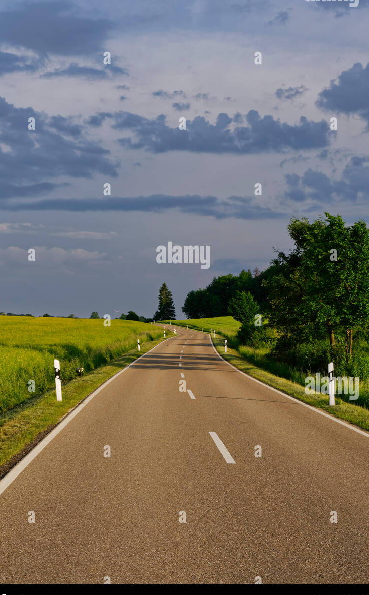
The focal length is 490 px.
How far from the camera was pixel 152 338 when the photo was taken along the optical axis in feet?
196

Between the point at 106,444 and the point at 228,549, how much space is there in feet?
14.6

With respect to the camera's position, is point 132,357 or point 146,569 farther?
point 132,357

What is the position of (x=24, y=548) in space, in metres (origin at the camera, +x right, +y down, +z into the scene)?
(-1.41, 2.22, 4.43)

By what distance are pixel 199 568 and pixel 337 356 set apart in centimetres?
1999

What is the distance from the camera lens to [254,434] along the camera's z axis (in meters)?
9.31

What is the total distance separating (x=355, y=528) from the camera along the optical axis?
4.94 metres

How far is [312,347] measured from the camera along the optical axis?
23.8 meters

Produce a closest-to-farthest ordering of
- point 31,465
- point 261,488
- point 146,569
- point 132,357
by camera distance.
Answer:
point 146,569
point 261,488
point 31,465
point 132,357

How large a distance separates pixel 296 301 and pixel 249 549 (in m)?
21.1

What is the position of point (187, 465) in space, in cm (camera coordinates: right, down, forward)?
(4, 240, 712)

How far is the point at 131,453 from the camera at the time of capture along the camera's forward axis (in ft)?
25.8

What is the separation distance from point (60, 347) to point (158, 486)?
2077 cm

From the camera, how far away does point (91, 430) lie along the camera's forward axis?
9648mm

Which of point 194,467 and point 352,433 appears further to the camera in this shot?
point 352,433

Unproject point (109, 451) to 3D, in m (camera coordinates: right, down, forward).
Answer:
(-1.20, 2.47, 8.02)

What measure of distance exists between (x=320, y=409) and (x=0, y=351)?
13.6 m

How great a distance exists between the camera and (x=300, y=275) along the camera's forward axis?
24.8 meters

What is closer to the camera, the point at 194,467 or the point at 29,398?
the point at 194,467

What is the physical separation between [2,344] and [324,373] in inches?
672

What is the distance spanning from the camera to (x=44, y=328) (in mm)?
46649

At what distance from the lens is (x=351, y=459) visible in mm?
7616

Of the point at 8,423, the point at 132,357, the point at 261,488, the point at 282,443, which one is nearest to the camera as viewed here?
the point at 261,488
